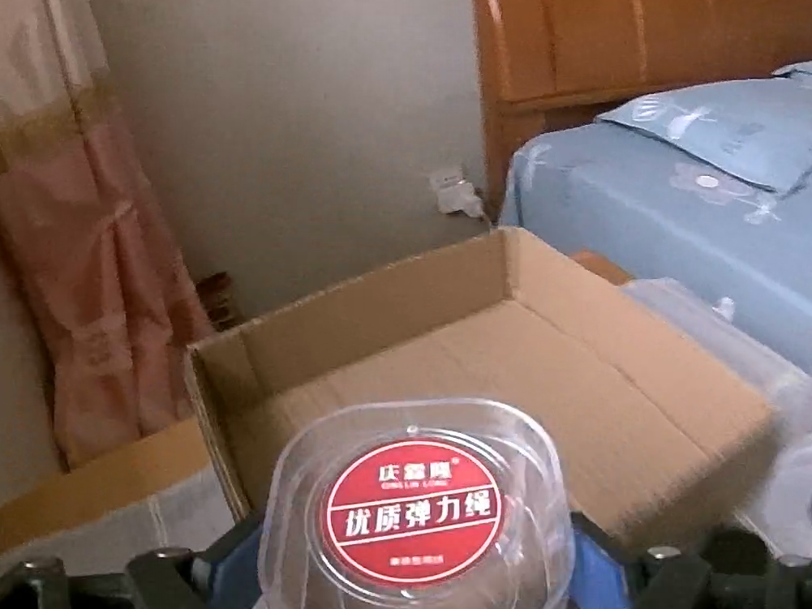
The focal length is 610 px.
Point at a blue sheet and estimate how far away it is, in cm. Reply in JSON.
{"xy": [609, 190], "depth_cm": 90.5}
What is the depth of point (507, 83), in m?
1.039
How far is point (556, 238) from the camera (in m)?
1.076
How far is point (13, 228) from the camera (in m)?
0.676
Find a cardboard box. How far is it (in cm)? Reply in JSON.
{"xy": [663, 439], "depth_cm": 33.4}
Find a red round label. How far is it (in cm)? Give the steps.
Location: (415, 512)
Edge pixels: (321, 512), (503, 512)
Size in pixels = 503 - 321 = 182 px
True size ≈ 4.0 cm
Depth = focal length · true size / size in pixels = 610 · 4.0 / 182 = 13.4 cm
